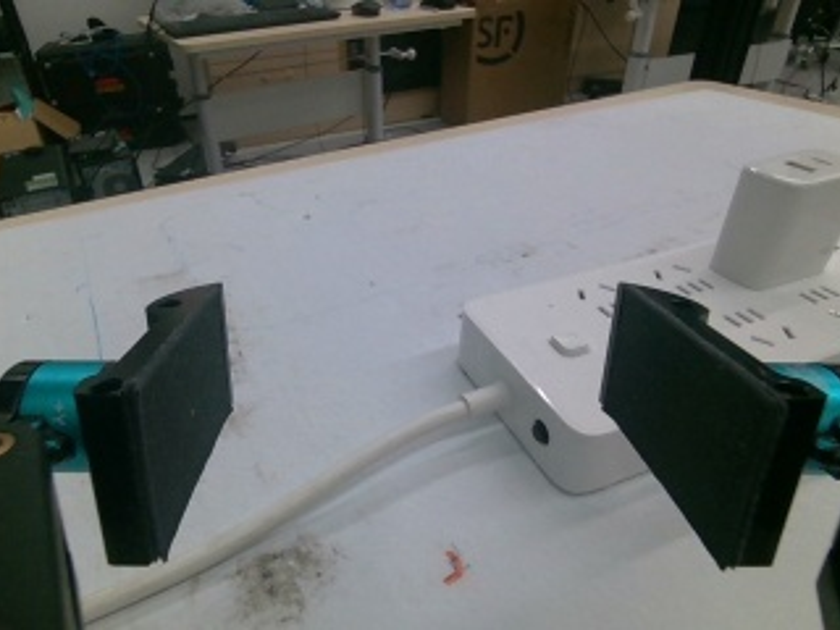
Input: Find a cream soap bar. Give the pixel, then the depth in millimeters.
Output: Not in view.
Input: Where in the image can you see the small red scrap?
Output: <452, 565>
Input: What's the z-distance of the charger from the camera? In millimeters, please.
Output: 228 mm.
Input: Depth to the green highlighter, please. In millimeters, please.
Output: Not in the image.
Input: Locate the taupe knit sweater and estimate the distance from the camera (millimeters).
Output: No taupe knit sweater in view.
